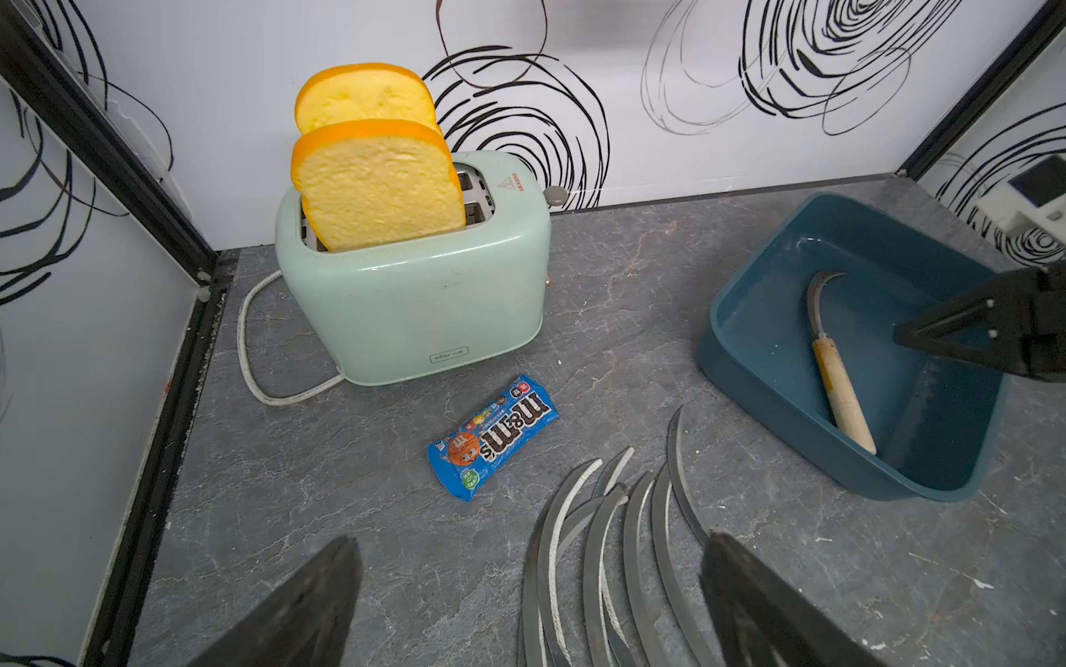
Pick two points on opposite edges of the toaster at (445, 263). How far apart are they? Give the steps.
Actual size ≈ 20.5 cm
Edge pixels: (293, 296), (549, 241)
Apparent size = sqrt((549 - 293)^2 + (296 - 241)^2) = 262 px
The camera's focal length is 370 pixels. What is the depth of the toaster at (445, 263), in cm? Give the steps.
Depth = focal length * actual size / apparent size = 370 * 20.5 / 262 = 29.0 cm
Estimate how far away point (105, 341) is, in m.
0.370
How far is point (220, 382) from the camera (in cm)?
38.9
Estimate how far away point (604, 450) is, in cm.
37.3
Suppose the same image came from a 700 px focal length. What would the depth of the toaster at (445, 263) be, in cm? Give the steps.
Depth = focal length * actual size / apparent size = 700 * 20.5 / 262 = 54.8 cm
